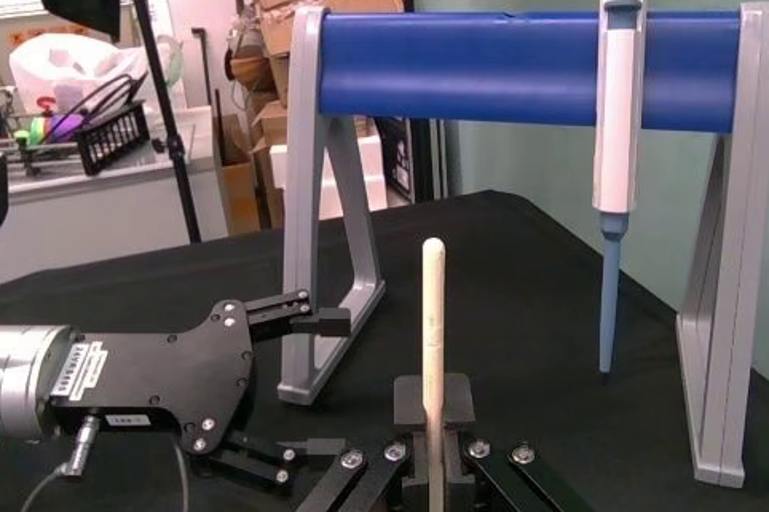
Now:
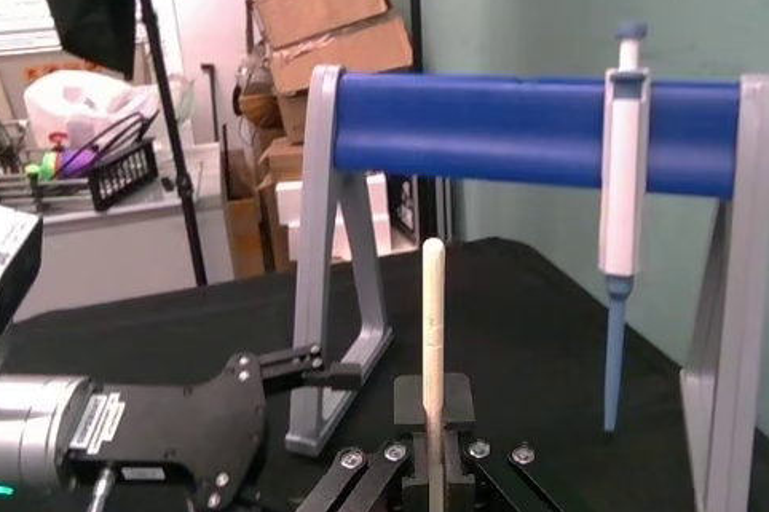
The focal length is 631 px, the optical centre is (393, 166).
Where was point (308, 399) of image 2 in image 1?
[299, 348]
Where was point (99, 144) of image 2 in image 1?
[87, 107]
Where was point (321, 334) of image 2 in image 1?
[310, 279]
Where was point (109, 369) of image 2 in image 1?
[96, 323]
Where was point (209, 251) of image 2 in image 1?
[203, 212]
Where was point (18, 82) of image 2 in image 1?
[3, 47]
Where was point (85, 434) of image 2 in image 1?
[67, 382]
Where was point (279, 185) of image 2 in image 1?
[273, 148]
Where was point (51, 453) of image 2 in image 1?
[32, 401]
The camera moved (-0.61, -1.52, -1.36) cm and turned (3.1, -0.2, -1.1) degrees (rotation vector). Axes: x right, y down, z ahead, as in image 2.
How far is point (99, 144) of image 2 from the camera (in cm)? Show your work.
Same point in image 1: (87, 107)
Lens distortion: small
Without the rotation = (87, 107) rotated by (-3.1, 0.2, 1.1) degrees = (92, 136)
Shift in y = 136 - 144 = -8 px, too small to triangulate
Depth by eye ≈ 127.9 cm
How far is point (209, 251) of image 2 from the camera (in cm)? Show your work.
Same point in image 1: (203, 212)
Lens distortion: small
Without the rotation = (203, 212) rotated by (-3.1, 0.2, 1.1) degrees = (203, 243)
Shift in y = 243 - 251 = -8 px, too small to triangulate
Depth by eye ≈ 124.1 cm
